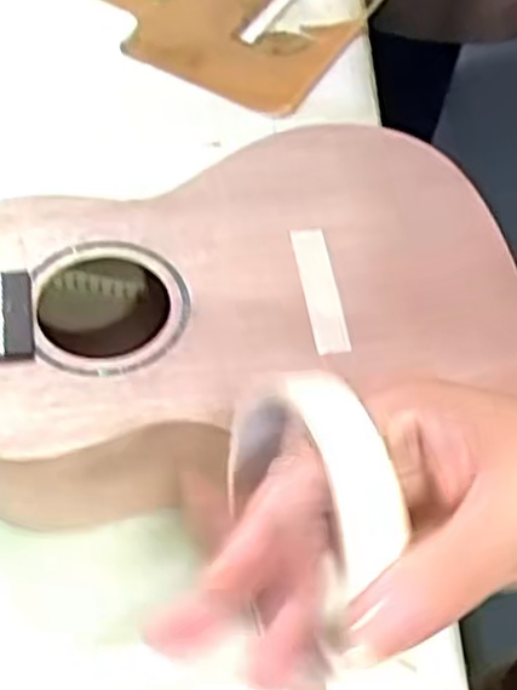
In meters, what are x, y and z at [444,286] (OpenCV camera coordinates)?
(0.083, -0.024, 0.427)

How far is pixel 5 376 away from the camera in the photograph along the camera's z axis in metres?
0.39

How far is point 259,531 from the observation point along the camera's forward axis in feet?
0.70

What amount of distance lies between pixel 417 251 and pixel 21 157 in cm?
29.1

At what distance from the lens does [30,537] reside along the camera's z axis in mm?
415

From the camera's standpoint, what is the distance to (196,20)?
2.108 feet

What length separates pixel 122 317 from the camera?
501 mm

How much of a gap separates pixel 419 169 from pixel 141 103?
211 mm

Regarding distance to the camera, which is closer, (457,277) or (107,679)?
(107,679)

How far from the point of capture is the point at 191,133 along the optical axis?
59.6cm

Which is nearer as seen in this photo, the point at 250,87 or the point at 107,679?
the point at 107,679

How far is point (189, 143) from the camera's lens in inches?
23.41

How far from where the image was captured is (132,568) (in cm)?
40.9

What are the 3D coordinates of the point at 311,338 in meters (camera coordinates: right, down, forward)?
(0.023, -0.001, 0.414)

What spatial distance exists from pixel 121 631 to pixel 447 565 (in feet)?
0.71

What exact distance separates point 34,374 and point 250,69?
1.012ft

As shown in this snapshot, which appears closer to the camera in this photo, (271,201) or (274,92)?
(271,201)

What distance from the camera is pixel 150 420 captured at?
380mm

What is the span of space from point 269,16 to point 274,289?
28.8 cm

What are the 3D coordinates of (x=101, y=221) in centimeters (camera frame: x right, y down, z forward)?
(-7.4, -5.6, 44.7)

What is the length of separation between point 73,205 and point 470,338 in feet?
0.64

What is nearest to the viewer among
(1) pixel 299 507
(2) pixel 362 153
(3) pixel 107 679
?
(1) pixel 299 507

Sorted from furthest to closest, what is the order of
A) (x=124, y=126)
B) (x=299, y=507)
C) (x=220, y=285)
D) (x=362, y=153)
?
1. (x=124, y=126)
2. (x=362, y=153)
3. (x=220, y=285)
4. (x=299, y=507)
